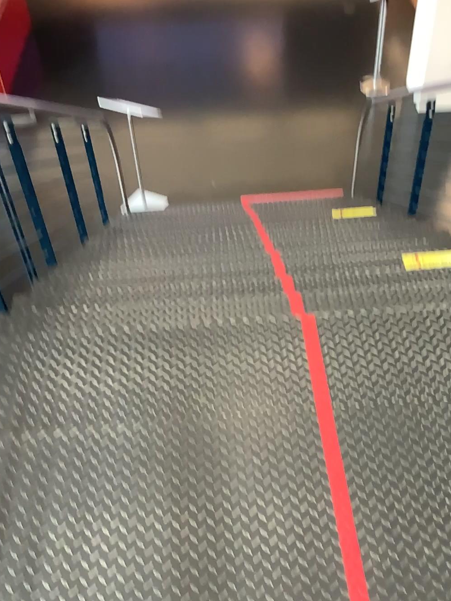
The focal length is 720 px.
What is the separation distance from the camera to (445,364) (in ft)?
7.14

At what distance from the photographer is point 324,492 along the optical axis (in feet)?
6.14

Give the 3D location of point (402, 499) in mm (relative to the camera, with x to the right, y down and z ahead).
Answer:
(465, 524, 1852)

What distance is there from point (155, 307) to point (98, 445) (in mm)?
787

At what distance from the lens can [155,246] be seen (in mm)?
4069

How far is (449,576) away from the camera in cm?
169

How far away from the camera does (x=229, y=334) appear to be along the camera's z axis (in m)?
2.38

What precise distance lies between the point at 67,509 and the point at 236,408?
54 cm

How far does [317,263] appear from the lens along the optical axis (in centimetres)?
326

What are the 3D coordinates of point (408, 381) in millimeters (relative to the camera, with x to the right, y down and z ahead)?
(551, 243, 2127)

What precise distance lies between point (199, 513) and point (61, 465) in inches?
16.5

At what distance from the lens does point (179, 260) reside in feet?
12.0

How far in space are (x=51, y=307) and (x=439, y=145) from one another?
2850 millimetres

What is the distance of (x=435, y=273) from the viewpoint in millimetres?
2843

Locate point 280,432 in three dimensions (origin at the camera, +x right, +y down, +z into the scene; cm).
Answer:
(16, 37, 202)

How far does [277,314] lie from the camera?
2492 mm
